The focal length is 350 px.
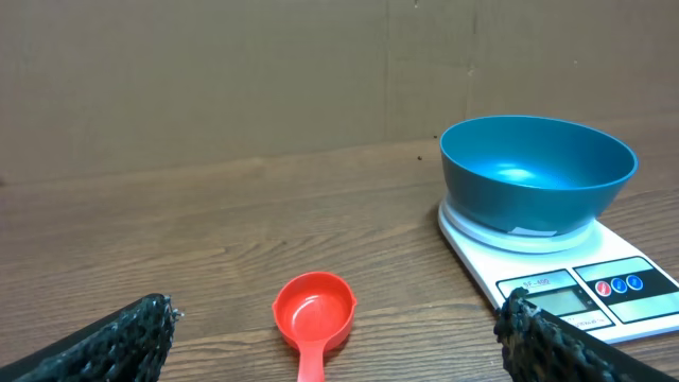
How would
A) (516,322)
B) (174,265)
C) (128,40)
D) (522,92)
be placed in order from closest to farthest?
(516,322), (174,265), (128,40), (522,92)

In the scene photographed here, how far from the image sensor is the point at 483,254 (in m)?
0.319

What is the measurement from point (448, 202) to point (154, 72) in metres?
0.470

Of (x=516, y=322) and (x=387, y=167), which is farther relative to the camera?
(x=387, y=167)

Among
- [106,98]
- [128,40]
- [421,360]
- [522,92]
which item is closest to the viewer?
[421,360]

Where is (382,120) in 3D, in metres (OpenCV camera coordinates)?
(0.073, -0.125, 0.605)

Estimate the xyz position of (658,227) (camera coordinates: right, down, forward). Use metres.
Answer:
(0.343, 0.039, 0.369)

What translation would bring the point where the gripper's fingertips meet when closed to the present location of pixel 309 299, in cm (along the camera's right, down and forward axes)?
(-2.6, 6.0, 20.5)

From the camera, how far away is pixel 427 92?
592 millimetres

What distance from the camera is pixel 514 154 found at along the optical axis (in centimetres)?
40.4

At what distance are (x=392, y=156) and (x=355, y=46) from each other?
0.602 feet

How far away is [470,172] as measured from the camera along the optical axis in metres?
0.296

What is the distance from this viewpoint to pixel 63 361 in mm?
61

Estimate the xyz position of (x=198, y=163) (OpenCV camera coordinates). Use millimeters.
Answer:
(-246, -49, 598)

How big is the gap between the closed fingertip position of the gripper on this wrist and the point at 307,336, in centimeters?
19.8

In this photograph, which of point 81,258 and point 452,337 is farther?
point 81,258

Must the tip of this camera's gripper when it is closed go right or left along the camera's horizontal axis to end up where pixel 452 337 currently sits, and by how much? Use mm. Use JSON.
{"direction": "right", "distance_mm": 90}

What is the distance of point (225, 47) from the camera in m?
0.518

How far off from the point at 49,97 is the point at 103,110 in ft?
0.243

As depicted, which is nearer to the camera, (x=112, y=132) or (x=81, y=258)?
(x=81, y=258)

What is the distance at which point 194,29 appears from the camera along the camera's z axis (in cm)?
50.2

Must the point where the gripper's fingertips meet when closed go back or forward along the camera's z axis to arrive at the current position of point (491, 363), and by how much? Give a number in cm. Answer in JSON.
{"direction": "forward", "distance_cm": 15.7}

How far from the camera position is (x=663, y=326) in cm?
25.3

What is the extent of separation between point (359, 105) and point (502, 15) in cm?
26.7

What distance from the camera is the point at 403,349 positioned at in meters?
0.267

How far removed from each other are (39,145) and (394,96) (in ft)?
1.924

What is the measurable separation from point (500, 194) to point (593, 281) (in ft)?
0.354
